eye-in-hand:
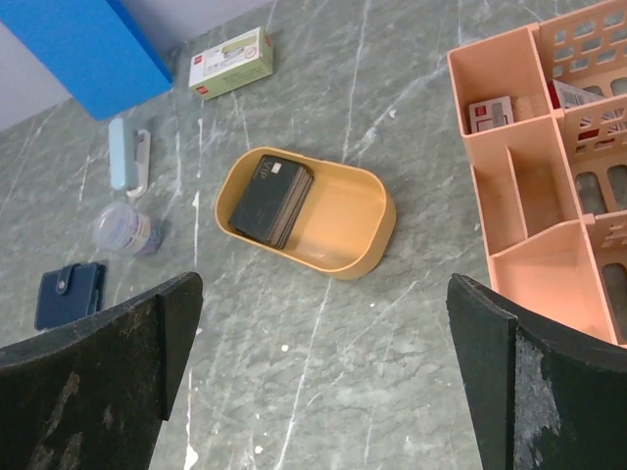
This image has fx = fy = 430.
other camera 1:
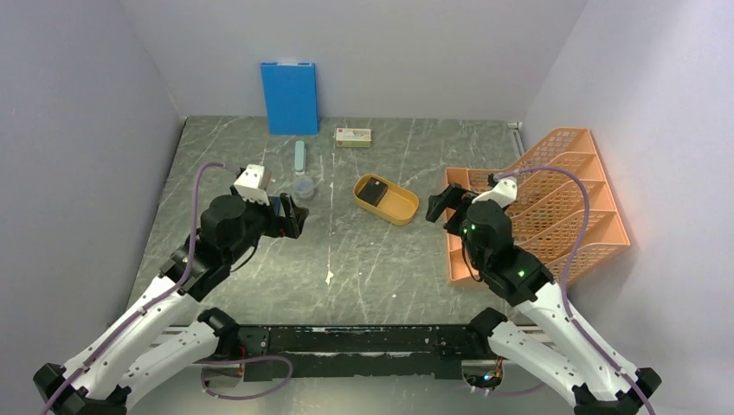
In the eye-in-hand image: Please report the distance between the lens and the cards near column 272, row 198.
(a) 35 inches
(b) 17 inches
b
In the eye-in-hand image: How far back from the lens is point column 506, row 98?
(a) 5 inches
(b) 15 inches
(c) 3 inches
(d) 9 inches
b
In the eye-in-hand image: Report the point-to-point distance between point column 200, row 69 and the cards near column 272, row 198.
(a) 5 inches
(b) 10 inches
b
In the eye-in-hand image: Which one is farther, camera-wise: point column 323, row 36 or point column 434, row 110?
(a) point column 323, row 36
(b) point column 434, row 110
a
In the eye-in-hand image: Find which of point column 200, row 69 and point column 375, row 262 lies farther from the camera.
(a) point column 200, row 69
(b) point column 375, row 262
a
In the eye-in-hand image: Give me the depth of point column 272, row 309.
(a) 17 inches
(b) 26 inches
a
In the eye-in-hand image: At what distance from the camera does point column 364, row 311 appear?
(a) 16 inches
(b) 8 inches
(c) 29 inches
a
